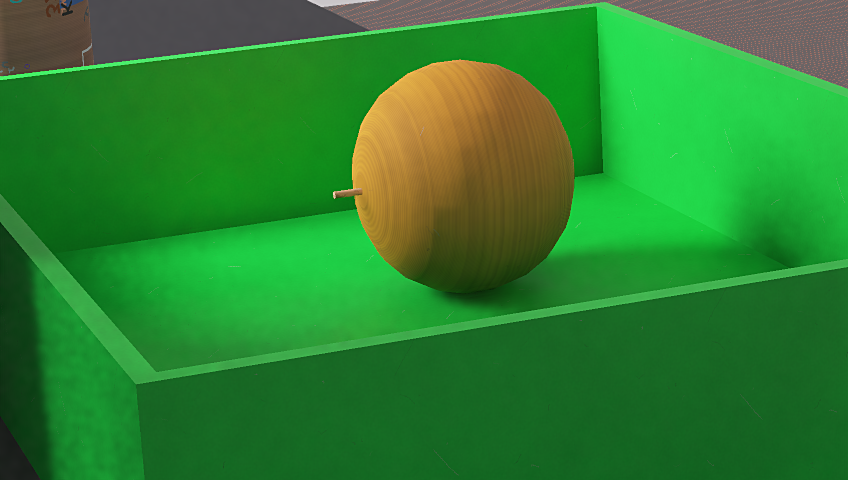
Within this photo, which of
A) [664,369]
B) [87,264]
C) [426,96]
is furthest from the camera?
[87,264]

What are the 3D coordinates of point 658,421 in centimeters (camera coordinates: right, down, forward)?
(6.1, 4.7, 65.8)

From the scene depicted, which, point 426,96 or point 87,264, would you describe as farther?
point 87,264

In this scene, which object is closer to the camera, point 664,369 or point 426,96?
point 664,369

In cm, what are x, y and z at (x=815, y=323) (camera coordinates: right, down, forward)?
(10.4, 2.2, 66.7)

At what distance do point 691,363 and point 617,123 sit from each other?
15.94 inches

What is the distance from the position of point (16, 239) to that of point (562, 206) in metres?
0.224

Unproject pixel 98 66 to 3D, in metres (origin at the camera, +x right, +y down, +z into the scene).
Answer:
(-0.128, -0.068, 0.993)

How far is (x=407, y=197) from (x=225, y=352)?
83 millimetres

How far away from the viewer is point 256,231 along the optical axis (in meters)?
1.016

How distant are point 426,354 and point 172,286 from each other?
32.9 centimetres

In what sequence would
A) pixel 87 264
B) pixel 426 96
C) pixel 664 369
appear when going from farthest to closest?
pixel 87 264, pixel 426 96, pixel 664 369

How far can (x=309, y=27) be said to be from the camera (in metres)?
1.461

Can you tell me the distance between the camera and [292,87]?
101.9 cm

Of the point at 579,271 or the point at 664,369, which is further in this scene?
the point at 579,271

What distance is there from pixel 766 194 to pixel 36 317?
31.6 cm

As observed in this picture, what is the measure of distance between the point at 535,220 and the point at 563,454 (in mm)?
239

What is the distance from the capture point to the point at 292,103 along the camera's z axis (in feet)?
3.349

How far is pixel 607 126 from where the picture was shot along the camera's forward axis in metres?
1.064

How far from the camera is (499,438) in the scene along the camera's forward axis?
64.3 cm

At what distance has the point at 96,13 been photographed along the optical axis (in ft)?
5.080

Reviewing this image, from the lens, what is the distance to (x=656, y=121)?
1.016 metres

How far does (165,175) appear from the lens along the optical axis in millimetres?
1009
